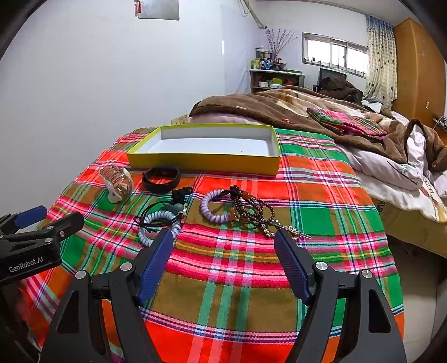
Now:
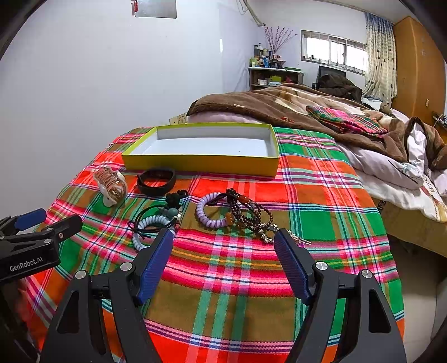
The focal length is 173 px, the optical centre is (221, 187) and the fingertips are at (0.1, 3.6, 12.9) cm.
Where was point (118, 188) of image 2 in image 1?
[123, 186]
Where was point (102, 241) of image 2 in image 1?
[107, 235]
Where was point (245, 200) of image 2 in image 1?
[248, 196]
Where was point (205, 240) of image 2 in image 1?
[209, 234]
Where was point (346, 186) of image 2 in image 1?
[345, 185]
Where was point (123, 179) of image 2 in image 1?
[129, 175]
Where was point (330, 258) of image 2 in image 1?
[330, 252]
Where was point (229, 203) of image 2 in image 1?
[233, 200]
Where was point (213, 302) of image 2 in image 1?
[217, 293]
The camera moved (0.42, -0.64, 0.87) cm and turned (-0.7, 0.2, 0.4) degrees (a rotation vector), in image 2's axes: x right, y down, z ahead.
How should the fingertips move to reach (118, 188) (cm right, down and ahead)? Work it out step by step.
Same point in image 1: (123, 186)
Lens distortion: too large to triangulate
Depth by eye ~ 20.7 cm
Right of the camera ~ -14.2 cm
Down from the camera ~ 0.2 cm
From the fingertips = (right, down, depth) - fingertips = (-14.2, 0.2, 20.7) - (0.1, 3.6, 12.9) = (-14.3, -3.4, 7.8) cm
If I closed now, would that point be between the fingertips? no
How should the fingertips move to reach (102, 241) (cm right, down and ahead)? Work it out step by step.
Same point in image 1: (107, 235)
Lens distortion: too large to triangulate
Depth by eye ~ 17.3 cm
Right of the camera ~ -15.3 cm
Down from the camera ~ 6.8 cm
From the fingertips = (right, down, depth) - fingertips = (-15.3, 6.8, 17.3) - (0.1, 3.6, 12.9) = (-15.4, 3.2, 4.4) cm
If I closed now, would that point be between the fingertips? no
